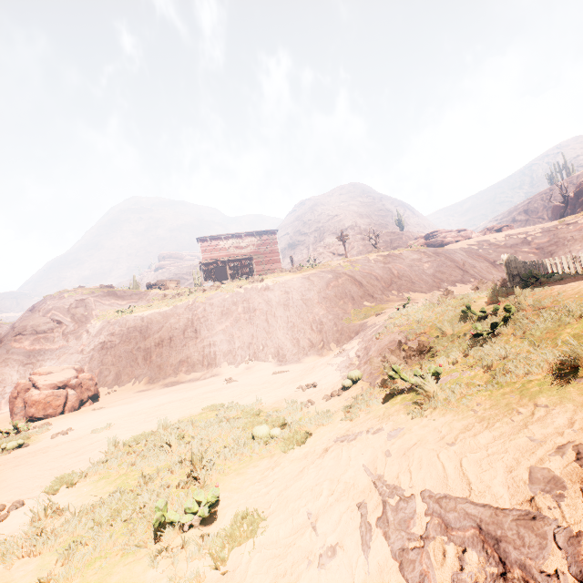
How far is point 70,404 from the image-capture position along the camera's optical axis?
1227cm

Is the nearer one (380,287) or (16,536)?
(16,536)

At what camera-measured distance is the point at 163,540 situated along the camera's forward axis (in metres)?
3.18

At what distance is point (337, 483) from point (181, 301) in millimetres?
20113

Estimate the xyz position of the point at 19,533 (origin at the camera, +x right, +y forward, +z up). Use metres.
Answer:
(-3.36, 3.61, -2.99)

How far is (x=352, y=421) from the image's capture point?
4.77 metres

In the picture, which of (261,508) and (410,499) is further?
(261,508)

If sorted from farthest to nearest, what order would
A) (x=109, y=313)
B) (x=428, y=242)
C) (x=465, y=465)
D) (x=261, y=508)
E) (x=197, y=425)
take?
(x=428, y=242) > (x=109, y=313) > (x=197, y=425) > (x=261, y=508) > (x=465, y=465)

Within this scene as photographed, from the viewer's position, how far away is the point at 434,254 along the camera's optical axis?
24.2 metres

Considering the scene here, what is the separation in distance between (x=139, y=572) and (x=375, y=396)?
4.13 metres

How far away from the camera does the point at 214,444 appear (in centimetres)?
530

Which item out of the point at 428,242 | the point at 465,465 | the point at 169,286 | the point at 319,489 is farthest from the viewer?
the point at 428,242

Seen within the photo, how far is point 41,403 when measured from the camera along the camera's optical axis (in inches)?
458

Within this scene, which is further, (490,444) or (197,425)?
(197,425)

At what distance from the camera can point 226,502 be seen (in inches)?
149

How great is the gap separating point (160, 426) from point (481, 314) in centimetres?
768

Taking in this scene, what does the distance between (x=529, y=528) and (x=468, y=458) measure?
26.8 inches

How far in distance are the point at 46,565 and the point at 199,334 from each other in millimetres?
15601

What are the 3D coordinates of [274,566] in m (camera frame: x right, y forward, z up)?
(-0.15, 2.63, -2.48)

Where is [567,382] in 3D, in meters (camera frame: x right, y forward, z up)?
(2.63, 2.79, -0.87)

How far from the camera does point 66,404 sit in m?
12.3

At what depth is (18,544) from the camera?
3.53 meters

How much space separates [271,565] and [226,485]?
171cm
